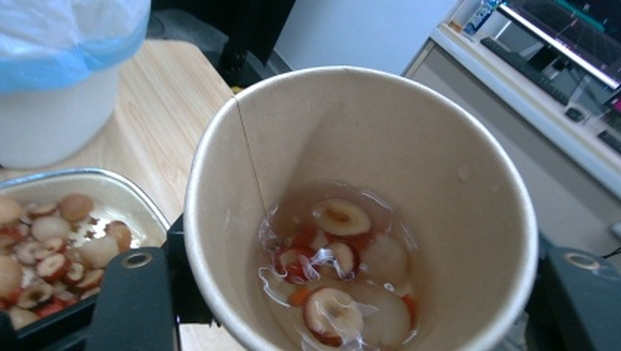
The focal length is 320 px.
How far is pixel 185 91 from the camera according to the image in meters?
0.53

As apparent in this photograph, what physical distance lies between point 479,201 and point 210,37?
1.86 meters

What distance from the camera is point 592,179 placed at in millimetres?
1070

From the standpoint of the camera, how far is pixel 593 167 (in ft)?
3.39

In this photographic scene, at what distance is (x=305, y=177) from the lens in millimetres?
131

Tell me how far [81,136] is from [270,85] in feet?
1.21

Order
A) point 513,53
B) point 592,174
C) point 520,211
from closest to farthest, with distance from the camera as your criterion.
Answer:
1. point 520,211
2. point 592,174
3. point 513,53

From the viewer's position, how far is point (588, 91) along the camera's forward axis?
147.9 cm

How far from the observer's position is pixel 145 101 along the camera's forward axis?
18.78 inches

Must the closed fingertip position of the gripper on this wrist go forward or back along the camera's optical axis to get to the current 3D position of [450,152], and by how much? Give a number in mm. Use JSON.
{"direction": "back", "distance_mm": 18}

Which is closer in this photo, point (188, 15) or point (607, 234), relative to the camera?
point (607, 234)

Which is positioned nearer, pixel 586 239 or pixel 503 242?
pixel 503 242

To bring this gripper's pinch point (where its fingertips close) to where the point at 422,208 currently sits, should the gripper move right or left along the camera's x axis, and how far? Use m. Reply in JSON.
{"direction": "right", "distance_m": 0.032}

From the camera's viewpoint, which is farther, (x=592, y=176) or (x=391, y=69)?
(x=391, y=69)

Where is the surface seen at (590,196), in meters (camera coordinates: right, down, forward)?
(0.972, 0.070, 1.086)

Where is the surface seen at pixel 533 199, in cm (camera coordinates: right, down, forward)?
(86.4, 9.0, 121.2)

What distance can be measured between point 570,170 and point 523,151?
15.5 centimetres

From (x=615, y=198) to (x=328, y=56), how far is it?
1306mm

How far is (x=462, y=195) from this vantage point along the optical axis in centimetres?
9.3

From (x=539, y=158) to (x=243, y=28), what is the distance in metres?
1.38

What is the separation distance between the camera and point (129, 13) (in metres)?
0.28

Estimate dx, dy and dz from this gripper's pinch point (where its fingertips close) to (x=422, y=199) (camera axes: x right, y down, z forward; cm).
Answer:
(3.2, 0.0, 0.1)

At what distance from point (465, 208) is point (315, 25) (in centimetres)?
175.7

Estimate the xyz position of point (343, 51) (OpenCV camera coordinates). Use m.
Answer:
(0.174, -0.629, 1.600)

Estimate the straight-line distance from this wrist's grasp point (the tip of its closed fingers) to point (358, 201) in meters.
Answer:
0.03

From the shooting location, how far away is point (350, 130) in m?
0.12

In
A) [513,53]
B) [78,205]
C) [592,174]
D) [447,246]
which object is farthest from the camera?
[513,53]
